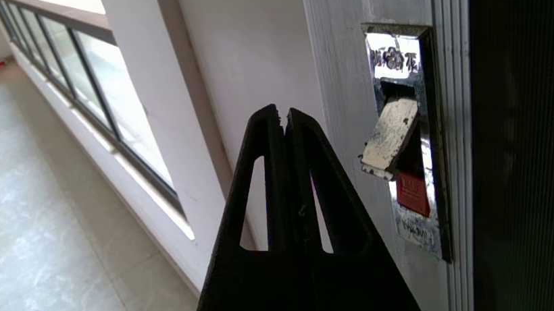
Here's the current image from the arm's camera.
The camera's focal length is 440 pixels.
**Between the spot at [95, 273] and the spot at [18, 241], what's closest to the camera?
A) the spot at [95, 273]
B) the spot at [18, 241]**
A

**Between the spot at [157, 188] and the spot at [413, 204], what's closest to the camera?
A) the spot at [157, 188]
B) the spot at [413, 204]**
B

**Between the spot at [153, 87] and the spot at [114, 146], what's closest to the camera?
A) the spot at [153, 87]
B) the spot at [114, 146]**
A

